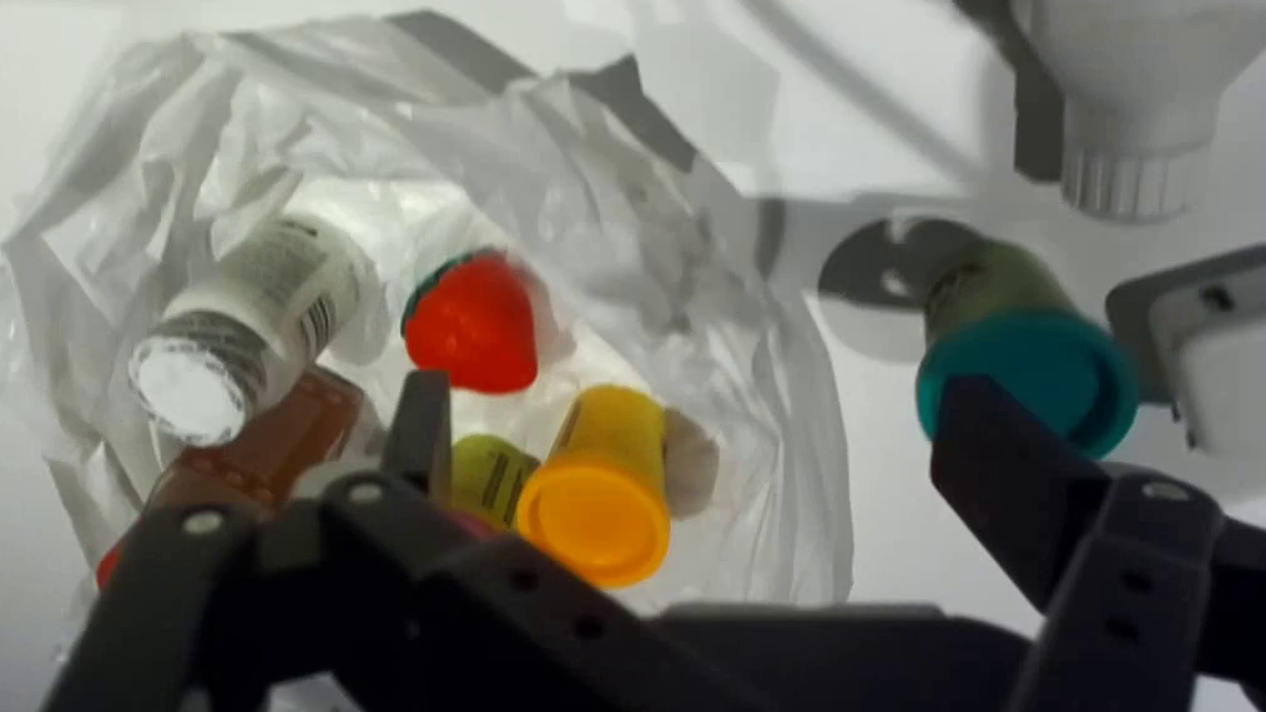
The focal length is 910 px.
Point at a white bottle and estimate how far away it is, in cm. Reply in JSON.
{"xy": [246, 329], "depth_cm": 27.6}
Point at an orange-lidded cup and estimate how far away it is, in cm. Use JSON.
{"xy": [589, 513], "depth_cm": 29.9}
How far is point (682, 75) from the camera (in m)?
0.277
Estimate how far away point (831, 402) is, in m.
0.318
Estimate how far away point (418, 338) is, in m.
0.297
